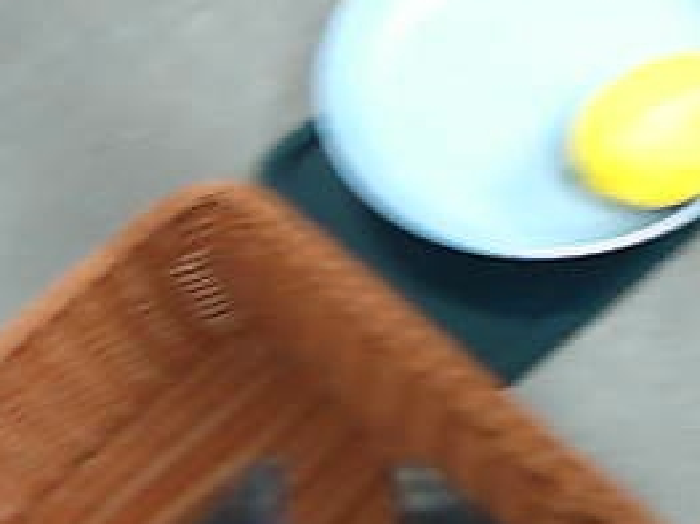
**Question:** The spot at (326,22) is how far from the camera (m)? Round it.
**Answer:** 0.60 m, roughly.

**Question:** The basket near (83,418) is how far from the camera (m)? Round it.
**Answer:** 0.49 m, roughly.

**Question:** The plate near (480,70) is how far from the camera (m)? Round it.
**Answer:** 0.56 m, roughly.

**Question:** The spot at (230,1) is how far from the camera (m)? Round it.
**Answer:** 0.62 m, roughly.

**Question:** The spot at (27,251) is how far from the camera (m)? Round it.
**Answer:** 0.57 m, roughly.

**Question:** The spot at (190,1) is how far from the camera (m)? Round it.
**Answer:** 0.63 m, roughly.

